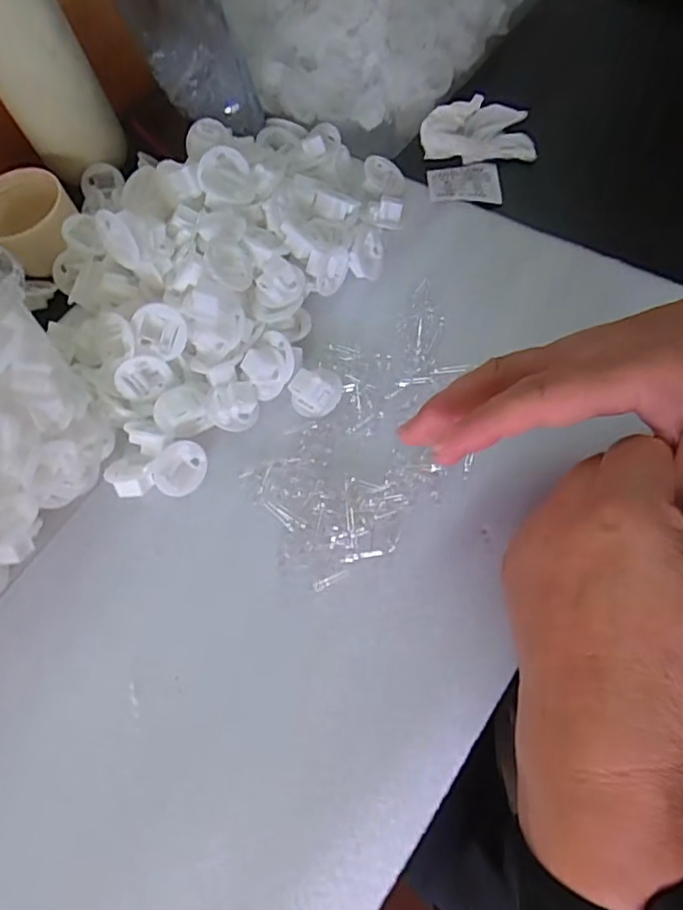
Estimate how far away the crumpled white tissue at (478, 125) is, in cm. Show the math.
Edge pixels: (420, 141), (530, 137)
Physical size ≈ 8.4 cm
Size in pixels = √((530 − 420)² + (141 − 137)²) = 110 px
Focal length ≈ 590 px
Depth = focal length × physical size / size in pixels = 590 × 8.4 / 110 = 45.1 cm
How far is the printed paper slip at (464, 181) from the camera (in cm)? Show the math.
Edge pixels: (427, 183), (500, 183)
Physical size ≈ 5.4 cm
Size in pixels = 500 − 427 = 73 px
Depth = focal length × physical size / size in pixels = 590 × 5.4 / 73 = 43.6 cm
